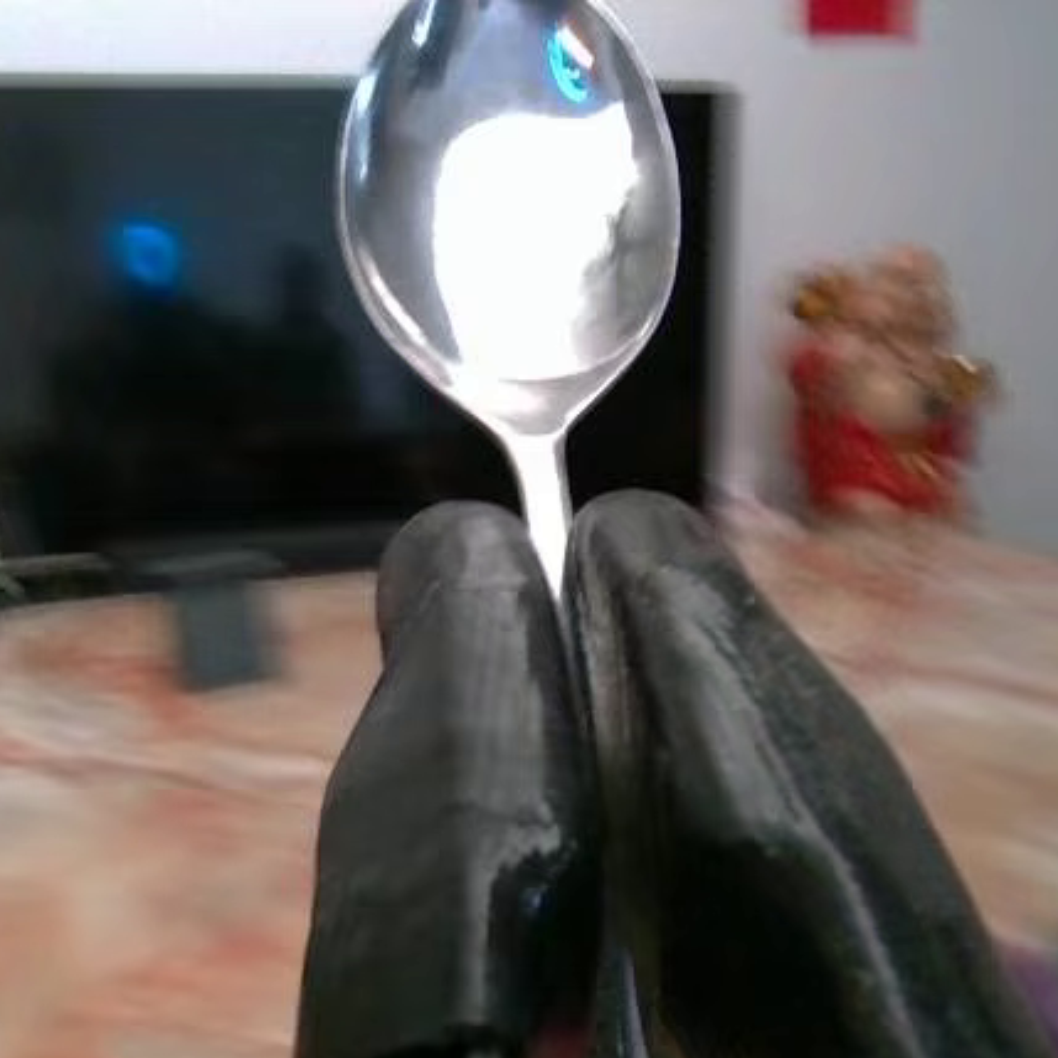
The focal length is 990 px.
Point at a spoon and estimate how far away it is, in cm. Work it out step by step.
Position in the image: (506, 203)
Endpoints: (363, 299), (667, 299)
Apparent span = 667 - 363 = 304 px
True span ~ 3.6 cm
Depth = focal length * true span / apparent span = 990 * 3.6 / 304 = 11.7 cm
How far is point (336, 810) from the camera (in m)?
0.073
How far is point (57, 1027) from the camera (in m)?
0.343
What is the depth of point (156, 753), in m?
0.551
